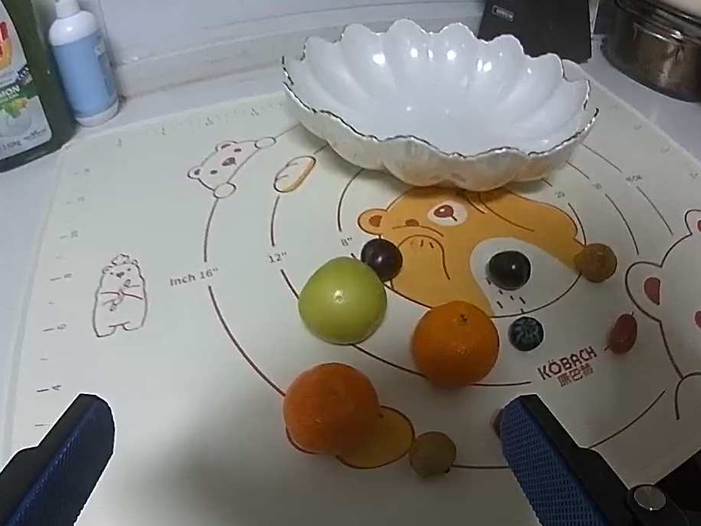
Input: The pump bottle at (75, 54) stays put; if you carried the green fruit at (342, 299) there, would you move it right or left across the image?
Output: left
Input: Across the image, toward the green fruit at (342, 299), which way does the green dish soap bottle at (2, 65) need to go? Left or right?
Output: right
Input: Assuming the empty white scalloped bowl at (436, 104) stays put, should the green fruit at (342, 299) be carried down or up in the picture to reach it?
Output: up
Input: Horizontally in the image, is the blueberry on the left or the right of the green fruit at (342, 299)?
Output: right
